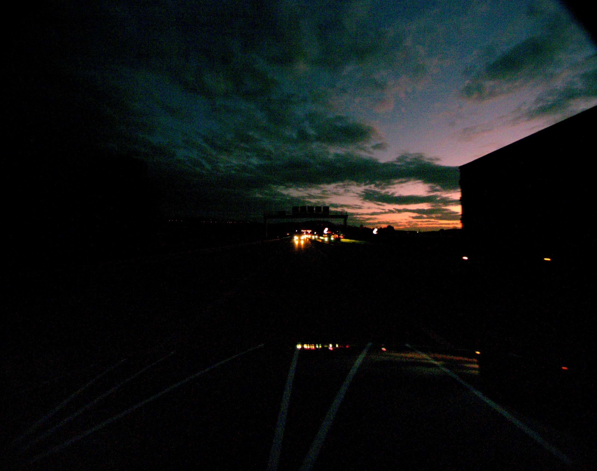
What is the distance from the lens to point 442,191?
28.3 ft

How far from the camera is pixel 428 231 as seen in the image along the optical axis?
9.59m

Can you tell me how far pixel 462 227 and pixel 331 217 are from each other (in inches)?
1796

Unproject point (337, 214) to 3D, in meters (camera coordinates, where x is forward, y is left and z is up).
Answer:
(52.14, -9.40, 5.68)

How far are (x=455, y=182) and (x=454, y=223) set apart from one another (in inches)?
60.7

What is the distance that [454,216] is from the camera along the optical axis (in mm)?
7978

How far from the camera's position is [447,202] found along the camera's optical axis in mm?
8326

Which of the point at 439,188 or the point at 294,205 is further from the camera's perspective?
the point at 294,205

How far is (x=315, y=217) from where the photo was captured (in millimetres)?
52923

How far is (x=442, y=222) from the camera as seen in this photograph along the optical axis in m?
8.62

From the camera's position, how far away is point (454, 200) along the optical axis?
26.1 ft

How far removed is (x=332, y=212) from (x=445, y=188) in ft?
144

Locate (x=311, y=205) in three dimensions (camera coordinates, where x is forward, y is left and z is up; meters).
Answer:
(53.37, -2.89, 8.26)

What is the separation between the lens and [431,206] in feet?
30.6

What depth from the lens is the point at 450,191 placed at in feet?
26.7

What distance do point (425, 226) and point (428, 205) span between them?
0.98 meters

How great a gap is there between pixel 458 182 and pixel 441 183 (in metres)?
0.98

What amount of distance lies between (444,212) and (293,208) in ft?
150

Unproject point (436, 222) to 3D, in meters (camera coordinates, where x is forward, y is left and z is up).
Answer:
(9.01, -5.86, 0.65)
